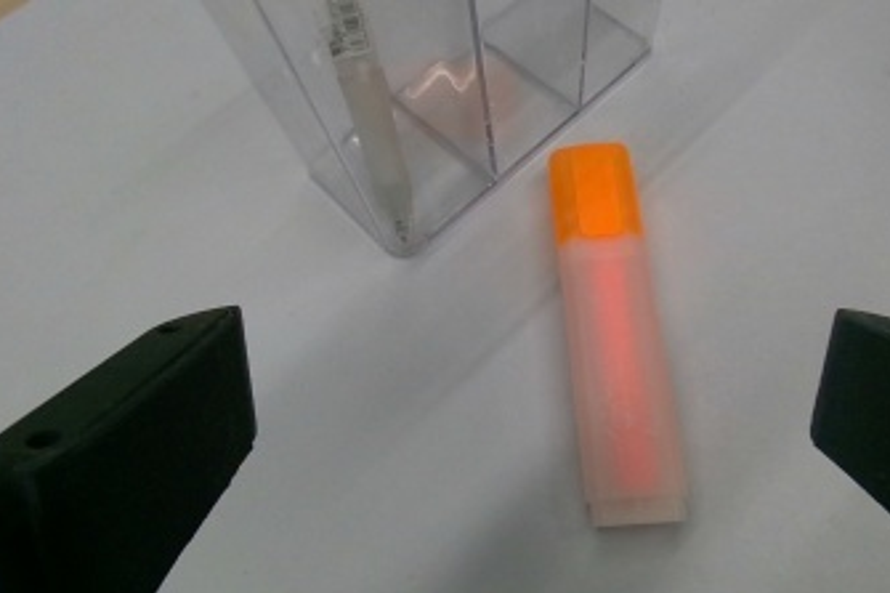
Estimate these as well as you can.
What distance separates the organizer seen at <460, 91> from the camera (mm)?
approximately 152 mm
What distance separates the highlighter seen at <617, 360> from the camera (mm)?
approximately 157 mm
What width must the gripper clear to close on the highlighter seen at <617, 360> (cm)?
approximately 2.6 cm
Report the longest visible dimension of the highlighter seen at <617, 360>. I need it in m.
approximately 0.113 m
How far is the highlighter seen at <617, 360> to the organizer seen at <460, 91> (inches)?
approximately 3.3 in
